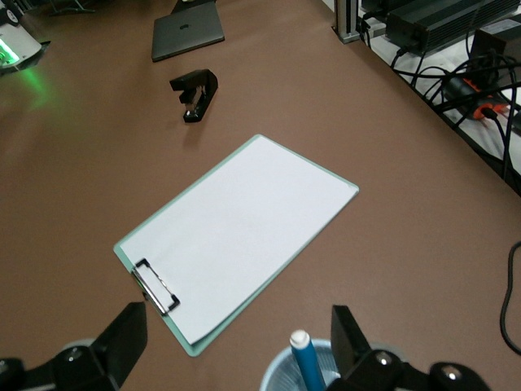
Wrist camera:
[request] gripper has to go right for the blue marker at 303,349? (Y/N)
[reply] Y
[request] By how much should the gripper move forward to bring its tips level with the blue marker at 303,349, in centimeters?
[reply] Approximately 5.6 centimeters.
